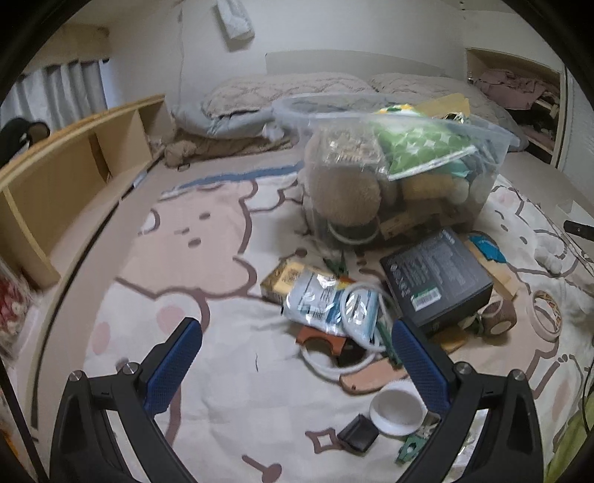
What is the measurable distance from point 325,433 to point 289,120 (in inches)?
11.23

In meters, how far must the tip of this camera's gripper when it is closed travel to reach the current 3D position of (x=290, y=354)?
0.113

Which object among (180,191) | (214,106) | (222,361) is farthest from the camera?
(214,106)

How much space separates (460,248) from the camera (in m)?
0.198

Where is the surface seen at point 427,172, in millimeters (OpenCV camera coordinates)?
(172, -106, 247)

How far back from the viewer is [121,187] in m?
0.593

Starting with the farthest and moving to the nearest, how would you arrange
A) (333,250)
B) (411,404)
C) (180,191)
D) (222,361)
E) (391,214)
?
1. (180,191)
2. (333,250)
3. (391,214)
4. (222,361)
5. (411,404)

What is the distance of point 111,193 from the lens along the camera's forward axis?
0.576 m

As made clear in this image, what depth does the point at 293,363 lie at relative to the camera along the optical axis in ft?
0.694

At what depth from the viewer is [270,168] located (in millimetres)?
594

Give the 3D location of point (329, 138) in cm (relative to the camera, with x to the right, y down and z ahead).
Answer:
(4.0, -13.6, 24.1)

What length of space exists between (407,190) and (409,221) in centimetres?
5.3

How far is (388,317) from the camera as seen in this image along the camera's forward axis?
0.714ft

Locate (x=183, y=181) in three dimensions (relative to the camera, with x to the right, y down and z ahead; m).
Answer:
(-0.331, -0.217, 0.594)

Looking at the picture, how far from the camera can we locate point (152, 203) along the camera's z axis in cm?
50.5

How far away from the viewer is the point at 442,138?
0.720ft

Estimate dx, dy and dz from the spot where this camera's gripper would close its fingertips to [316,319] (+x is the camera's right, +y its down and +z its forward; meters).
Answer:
(0.021, 0.030, 0.091)

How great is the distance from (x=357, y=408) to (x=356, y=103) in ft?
1.594

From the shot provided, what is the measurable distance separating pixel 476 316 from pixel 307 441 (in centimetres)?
22.4

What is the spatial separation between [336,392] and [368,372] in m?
0.035

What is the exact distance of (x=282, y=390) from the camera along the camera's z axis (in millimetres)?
190

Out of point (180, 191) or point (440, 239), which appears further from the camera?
point (180, 191)

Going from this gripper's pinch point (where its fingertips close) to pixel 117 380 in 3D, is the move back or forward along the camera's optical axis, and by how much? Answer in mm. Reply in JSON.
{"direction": "back", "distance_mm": 77}

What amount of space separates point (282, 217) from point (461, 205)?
12.37 inches

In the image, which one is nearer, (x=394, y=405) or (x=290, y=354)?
(x=394, y=405)

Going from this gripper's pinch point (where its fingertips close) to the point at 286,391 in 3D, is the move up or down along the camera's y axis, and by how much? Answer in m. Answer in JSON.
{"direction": "down", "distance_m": 0.095}

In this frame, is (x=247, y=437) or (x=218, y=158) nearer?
(x=247, y=437)
